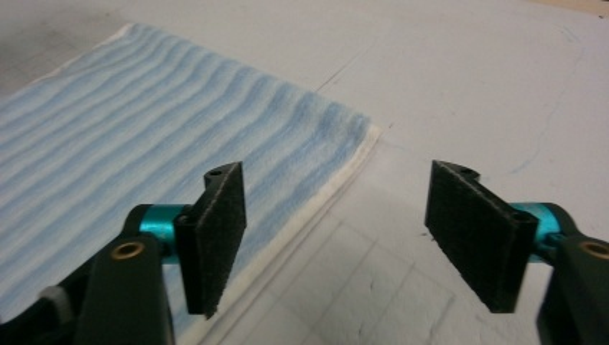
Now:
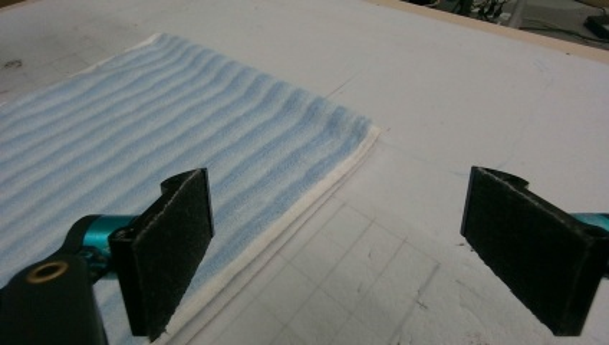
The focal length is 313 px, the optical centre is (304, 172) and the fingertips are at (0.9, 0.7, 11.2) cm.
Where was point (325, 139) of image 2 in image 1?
[317, 144]
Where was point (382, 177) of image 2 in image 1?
[384, 187]
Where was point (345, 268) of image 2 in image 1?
[343, 304]
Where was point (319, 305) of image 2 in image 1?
out of view
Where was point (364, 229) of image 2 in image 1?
[364, 253]
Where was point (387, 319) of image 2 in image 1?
out of view
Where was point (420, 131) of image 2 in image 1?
[427, 126]
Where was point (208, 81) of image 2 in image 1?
[185, 79]
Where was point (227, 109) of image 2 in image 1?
[206, 113]
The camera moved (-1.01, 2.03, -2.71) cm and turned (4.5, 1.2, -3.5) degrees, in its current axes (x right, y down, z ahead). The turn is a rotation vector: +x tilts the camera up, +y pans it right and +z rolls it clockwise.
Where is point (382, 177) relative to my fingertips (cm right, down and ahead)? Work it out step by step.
Same point in image 1: (384, 187)
Lens distortion: small
Corrected for the turn = (384, 187) rotated by (-4.5, -1.2, 3.5) degrees = (376, 216)
Disparity in y = 216 - 177 = 39 px
Pixels from centre = 216 - 172 = 44 px
Depth = (focal length * move down - pixels from centre * move ahead) / disparity = (313 * 2.03 - 44 * (-2.71)) / 39 = (635.39 - (-119.24)) / 39 = 754.63 / 39 = 19.3 cm
Right of the camera = (x - centre x) * depth / focal length = (382 - 304) * 19.3 / 313 = 4.8 cm
Down from the camera = (y - centre y) * depth / focal length = (177 - 172) * 19.3 / 313 = 0.3 cm
Offset = (right, down, depth) - fingertips = (4.8, 0.3, 19.3) - (0.9, 0.7, 11.2) = (3.9, -0.4, 8.1) cm
Between the fingers? no
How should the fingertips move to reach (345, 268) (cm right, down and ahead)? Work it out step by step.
Same point in image 1: (343, 304)
Lens distortion: small
Corrected for the turn = (343, 304) rotated by (-4.5, -1.2, 3.5) degrees = (329, 336)
Disparity in y = 336 - 268 = 68 px
Pixels from centre = 336 - 172 = 164 px
Depth = (focal length * move down - pixels from centre * move ahead) / disparity = (313 * 2.03 - 164 * (-2.71)) / 68 = (635.39 - (-444.44)) / 68 = 1079.83 / 68 = 15.9 cm
Right of the camera = (x - centre x) * depth / focal length = (345 - 304) * 15.9 / 313 = 2.1 cm
Down from the camera = (y - centre y) * depth / focal length = (268 - 172) * 15.9 / 313 = 4.9 cm
Offset = (right, down, depth) - fingertips = (2.1, 4.9, 15.9) - (0.9, 0.7, 11.2) = (1.2, 4.2, 4.7) cm
Between the fingers? no
